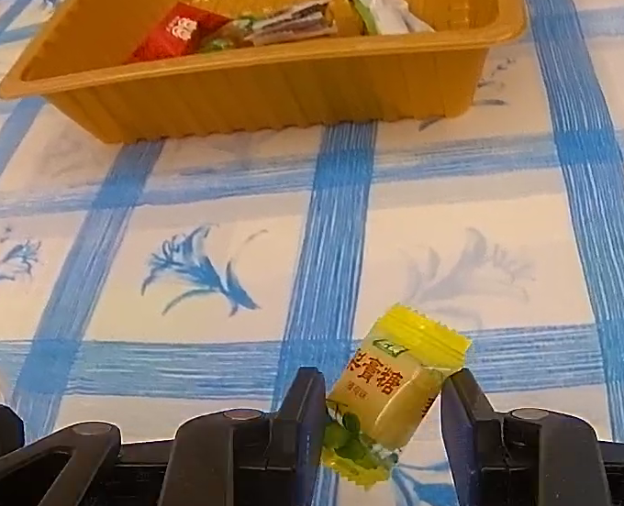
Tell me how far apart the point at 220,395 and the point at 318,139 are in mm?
147

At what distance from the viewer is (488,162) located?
0.30 m

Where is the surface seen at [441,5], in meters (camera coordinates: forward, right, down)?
(0.397, 0.078, -0.152)

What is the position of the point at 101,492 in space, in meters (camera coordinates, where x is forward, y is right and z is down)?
(0.081, -0.027, 0.030)

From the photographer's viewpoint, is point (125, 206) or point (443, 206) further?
point (125, 206)

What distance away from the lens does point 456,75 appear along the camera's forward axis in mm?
299

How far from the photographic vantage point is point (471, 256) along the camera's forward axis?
0.27 meters

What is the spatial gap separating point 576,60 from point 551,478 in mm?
313

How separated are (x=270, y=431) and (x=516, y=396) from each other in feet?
0.47

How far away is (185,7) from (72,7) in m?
0.07

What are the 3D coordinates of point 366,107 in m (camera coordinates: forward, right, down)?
(0.328, 0.026, -0.070)

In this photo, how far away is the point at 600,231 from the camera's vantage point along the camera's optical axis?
0.26 m

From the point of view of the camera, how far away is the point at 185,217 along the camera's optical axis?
32.5 centimetres

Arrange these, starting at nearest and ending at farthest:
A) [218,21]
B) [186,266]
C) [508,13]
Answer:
[508,13] < [186,266] < [218,21]

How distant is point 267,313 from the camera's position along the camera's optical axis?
274 millimetres

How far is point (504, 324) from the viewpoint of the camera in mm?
242

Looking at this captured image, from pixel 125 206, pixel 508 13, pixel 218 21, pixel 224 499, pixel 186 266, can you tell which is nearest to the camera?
pixel 224 499

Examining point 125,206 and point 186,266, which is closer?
point 186,266

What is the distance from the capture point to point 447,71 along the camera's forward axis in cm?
29.7

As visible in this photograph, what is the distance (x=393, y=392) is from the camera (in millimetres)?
138

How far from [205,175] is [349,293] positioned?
0.372 feet

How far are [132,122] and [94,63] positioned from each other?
0.07 meters

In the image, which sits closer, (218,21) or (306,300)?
(306,300)
